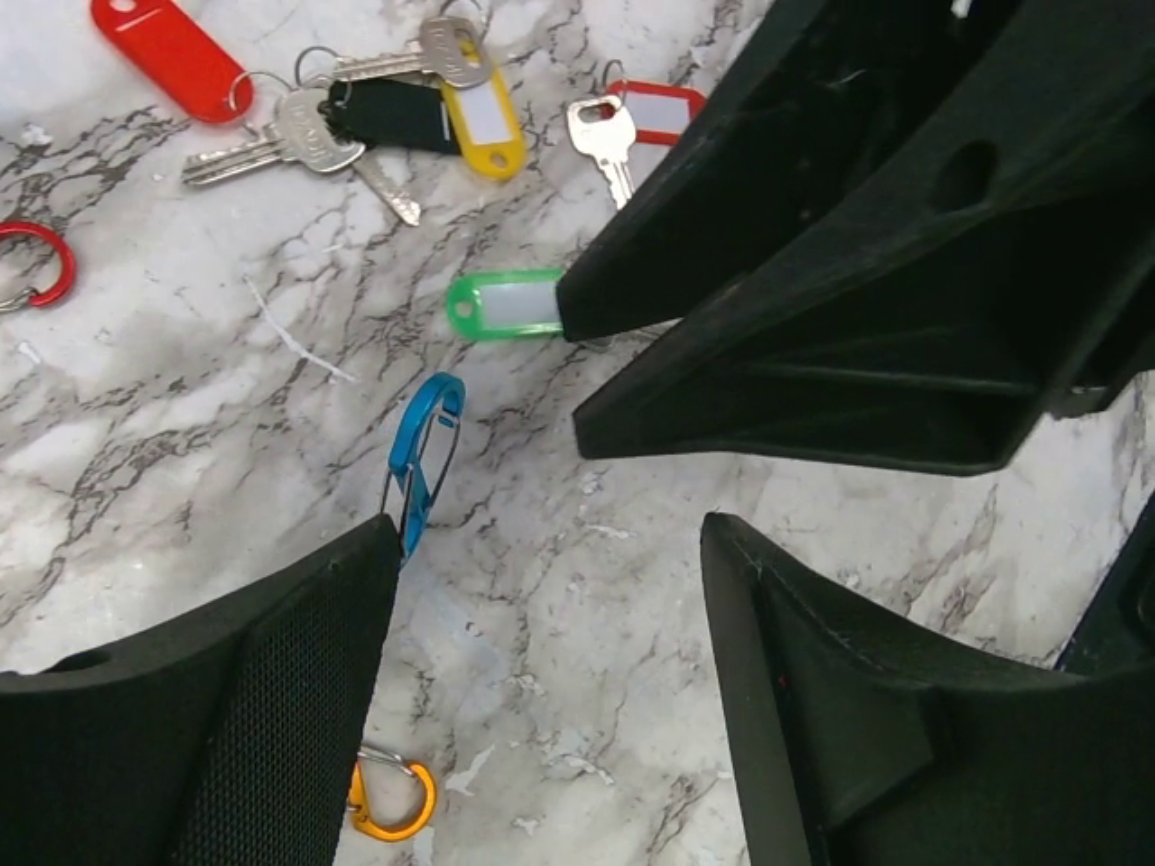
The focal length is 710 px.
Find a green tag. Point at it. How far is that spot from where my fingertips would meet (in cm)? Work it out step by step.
Where the fingertips would meet: pixel (549, 530), depth ~ 14.9 cm
Green tag: pixel (502, 305), depth ~ 23.3 cm
Forward = object depth - fingertip depth = 23.3 - 14.9 = 8.4 cm
Right of the fingertips ~ -2.0 cm
Down from the fingertips ~ -6.3 cm
Total distance = sqrt(forward**2 + right**2 + down**2) = sqrt(8.4**2 + (-2.0)**2 + (-6.3)**2) = 10.7 cm
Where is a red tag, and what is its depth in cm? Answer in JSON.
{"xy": [663, 109], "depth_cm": 26.8}
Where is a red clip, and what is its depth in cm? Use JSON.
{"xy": [38, 298], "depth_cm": 17.9}
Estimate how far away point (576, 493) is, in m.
0.24
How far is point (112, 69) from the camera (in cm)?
19.6
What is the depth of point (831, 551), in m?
0.28
